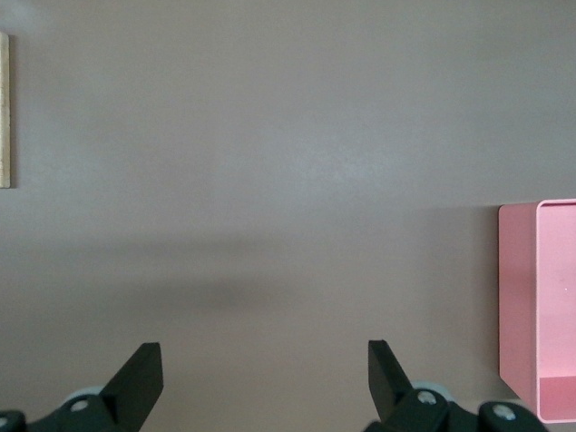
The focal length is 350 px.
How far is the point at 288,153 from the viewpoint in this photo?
0.567 metres

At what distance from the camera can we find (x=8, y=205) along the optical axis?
55.8cm

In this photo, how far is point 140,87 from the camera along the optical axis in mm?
556

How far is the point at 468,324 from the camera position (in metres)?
0.589

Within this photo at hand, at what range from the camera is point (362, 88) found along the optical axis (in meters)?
0.564

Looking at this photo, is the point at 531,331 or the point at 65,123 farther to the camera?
the point at 65,123

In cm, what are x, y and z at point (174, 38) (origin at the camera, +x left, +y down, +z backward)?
(18.0, -28.1, -55.3)

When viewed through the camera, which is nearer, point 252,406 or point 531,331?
point 531,331

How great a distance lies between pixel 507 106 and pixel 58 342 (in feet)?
2.732

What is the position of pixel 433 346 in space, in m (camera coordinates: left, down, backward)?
(-0.246, 0.221, -0.590)

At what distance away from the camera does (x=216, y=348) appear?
0.580 m

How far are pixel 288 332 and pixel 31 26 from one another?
634mm

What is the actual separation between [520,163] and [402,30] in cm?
29.3

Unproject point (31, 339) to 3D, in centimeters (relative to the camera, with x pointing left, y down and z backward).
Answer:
(41.9, 20.2, -56.9)

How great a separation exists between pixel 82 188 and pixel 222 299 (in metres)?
0.287

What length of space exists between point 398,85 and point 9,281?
704 millimetres

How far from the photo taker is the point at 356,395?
23.25 inches

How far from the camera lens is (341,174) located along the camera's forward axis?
57.1 centimetres

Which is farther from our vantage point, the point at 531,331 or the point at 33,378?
the point at 33,378

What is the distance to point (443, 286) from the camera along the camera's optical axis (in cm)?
58.5

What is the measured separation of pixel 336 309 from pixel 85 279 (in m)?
0.412
